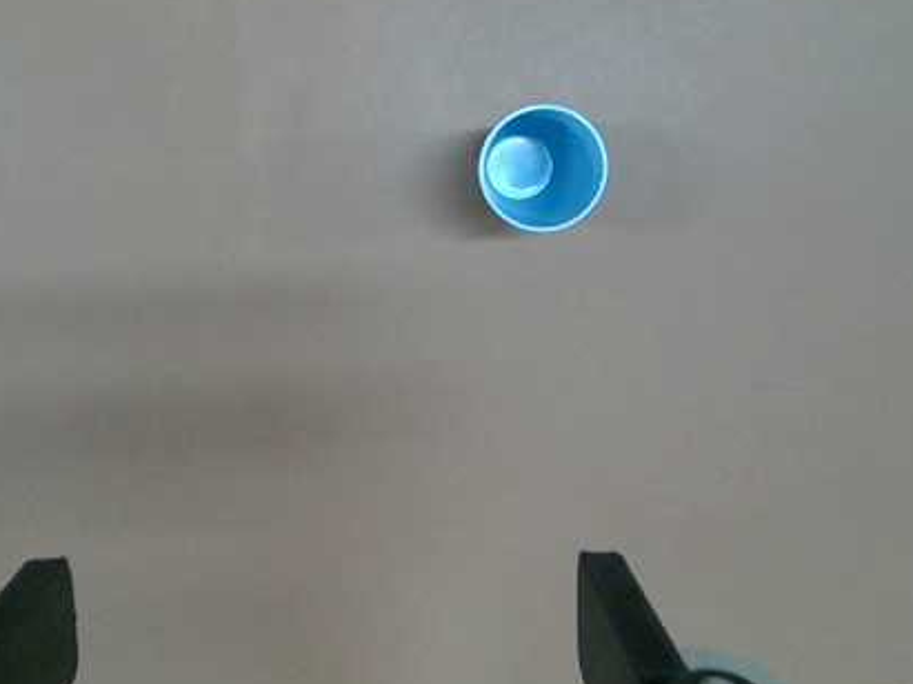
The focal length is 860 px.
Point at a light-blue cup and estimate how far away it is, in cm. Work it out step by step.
Location: (543, 165)
Opposite edges: (543, 105), (543, 232)
Span in the image = 232 − 105 = 127 px
True span ≈ 8.7 cm
Depth = focal length × true span / span in the image = 860 × 8.7 / 127 = 58.9 cm
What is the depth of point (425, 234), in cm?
64.6
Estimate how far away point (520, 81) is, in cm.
63.3
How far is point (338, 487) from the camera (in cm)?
66.8
